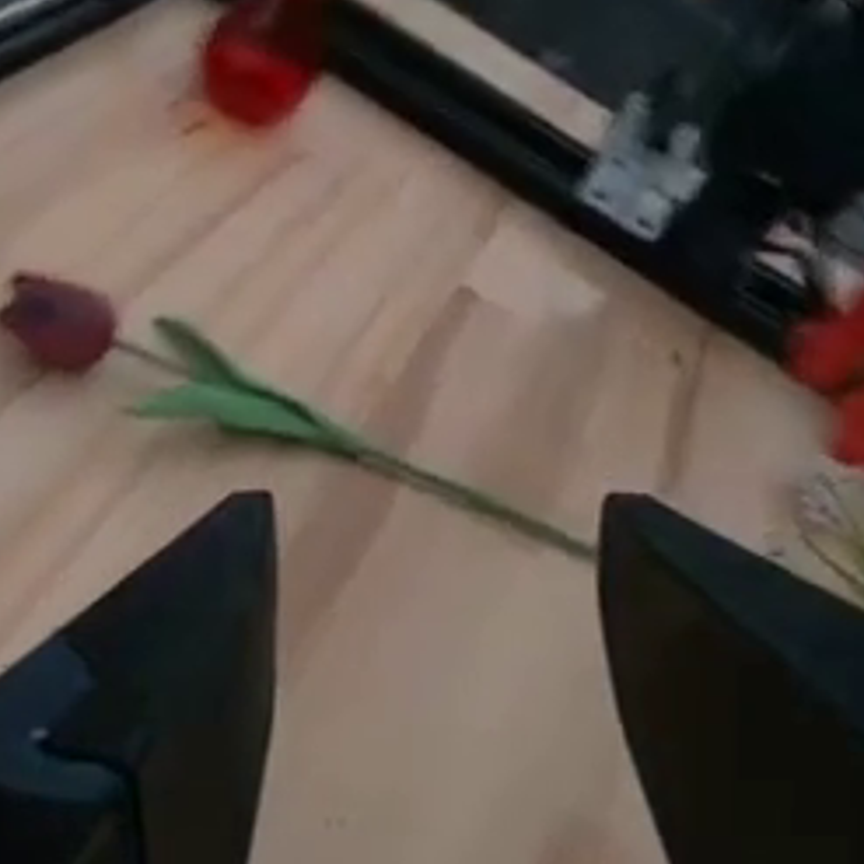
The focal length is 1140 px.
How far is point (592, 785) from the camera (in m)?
0.424
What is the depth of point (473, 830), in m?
0.392
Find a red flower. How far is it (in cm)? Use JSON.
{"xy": [57, 316], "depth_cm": 44.7}
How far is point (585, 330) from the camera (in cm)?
63.7
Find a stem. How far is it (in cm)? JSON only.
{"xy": [369, 456], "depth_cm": 49.7}
